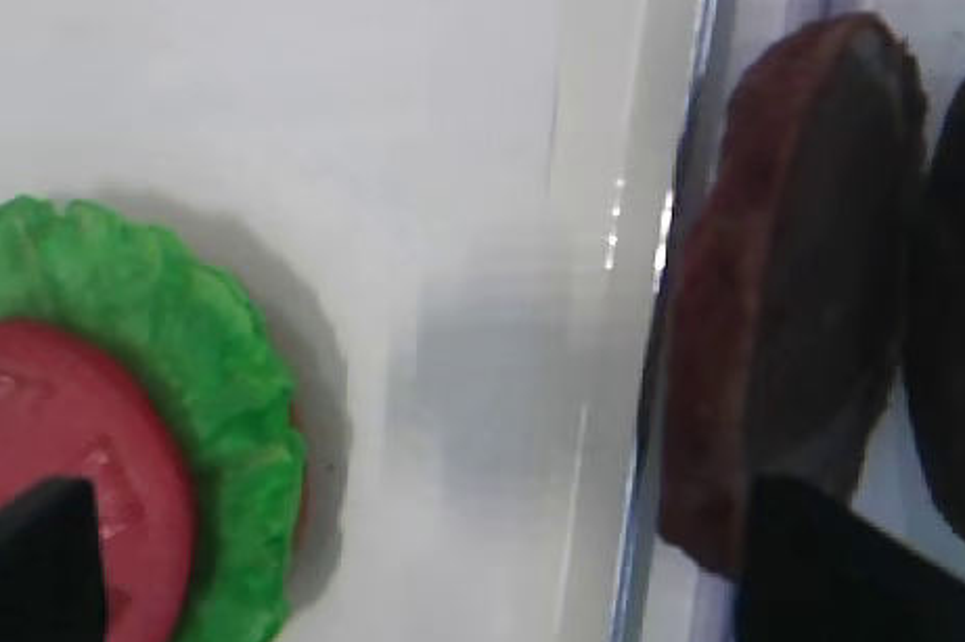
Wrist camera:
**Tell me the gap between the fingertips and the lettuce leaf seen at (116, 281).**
Around 113 millimeters, I'd say.

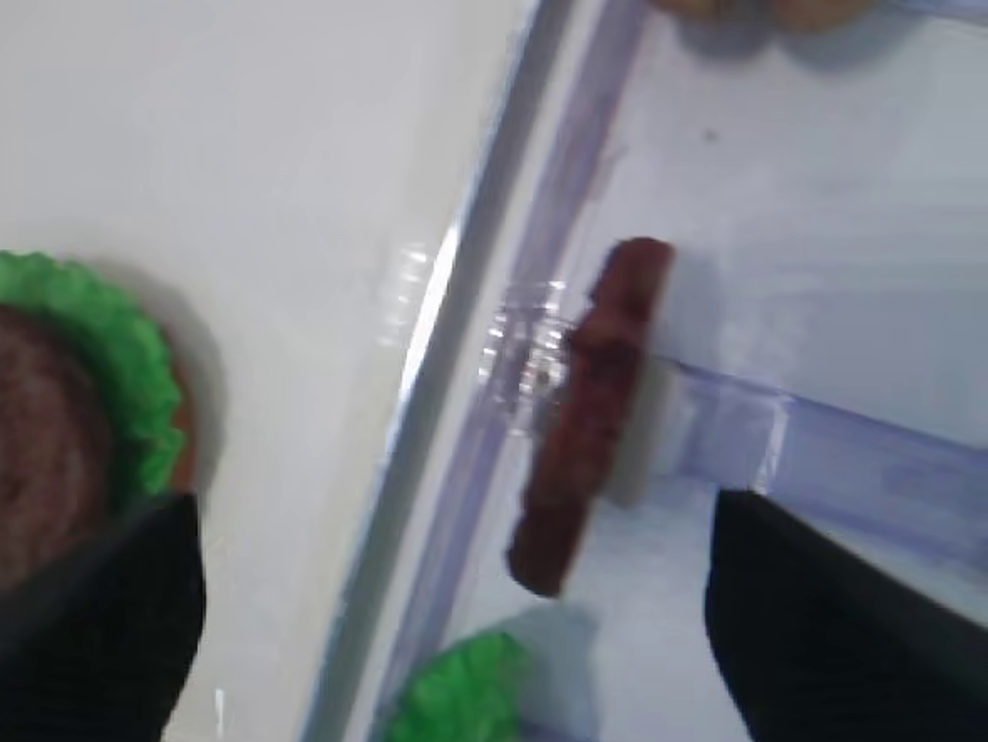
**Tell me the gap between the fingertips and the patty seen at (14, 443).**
Around 180 millimeters, I'd say.

